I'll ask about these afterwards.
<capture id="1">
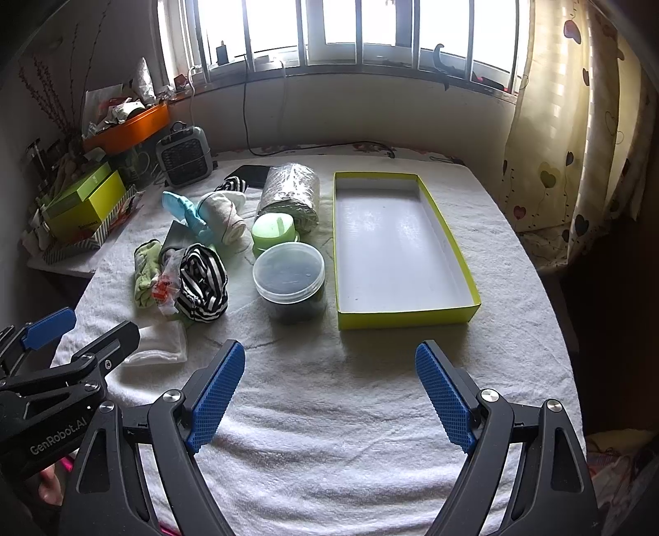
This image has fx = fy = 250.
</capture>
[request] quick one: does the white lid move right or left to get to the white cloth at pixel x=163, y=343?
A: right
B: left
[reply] B
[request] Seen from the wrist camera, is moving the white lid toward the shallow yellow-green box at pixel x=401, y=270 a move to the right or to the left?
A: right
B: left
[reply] A
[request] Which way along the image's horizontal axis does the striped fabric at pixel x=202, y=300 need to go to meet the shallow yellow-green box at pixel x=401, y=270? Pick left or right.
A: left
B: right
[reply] B
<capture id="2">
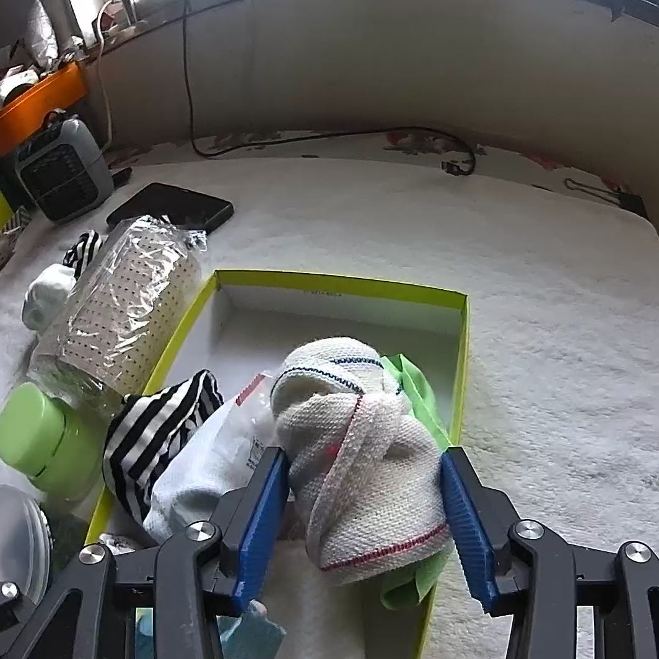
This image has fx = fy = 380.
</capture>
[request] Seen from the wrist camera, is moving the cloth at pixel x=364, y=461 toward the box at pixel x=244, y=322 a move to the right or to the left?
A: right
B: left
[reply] B
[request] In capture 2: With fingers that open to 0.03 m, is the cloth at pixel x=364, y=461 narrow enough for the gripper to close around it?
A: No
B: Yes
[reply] A
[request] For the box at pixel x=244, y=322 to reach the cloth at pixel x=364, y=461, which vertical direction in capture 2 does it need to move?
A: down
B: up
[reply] A
